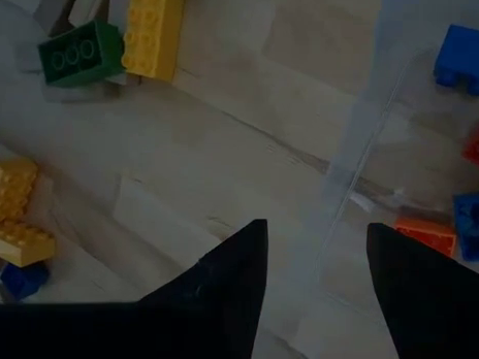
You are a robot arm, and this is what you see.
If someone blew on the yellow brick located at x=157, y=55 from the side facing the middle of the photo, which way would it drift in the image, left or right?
Left.
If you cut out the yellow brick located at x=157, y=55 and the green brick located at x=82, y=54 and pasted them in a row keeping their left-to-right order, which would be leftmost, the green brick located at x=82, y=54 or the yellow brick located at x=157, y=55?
The green brick.
